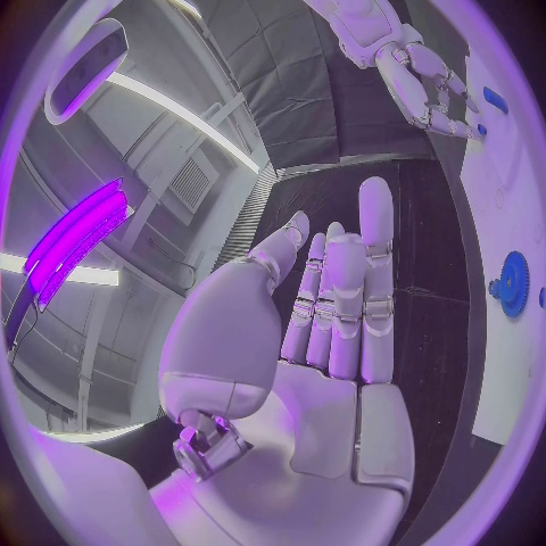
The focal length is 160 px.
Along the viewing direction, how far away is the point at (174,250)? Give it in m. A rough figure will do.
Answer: 1.83 m
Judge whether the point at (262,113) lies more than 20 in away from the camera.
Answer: yes
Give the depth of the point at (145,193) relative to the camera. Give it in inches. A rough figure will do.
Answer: 52 in
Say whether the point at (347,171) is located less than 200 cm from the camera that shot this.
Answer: yes
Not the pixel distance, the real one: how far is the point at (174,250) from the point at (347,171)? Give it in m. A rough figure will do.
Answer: 2.13 m
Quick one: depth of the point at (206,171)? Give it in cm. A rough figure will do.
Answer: 184 cm
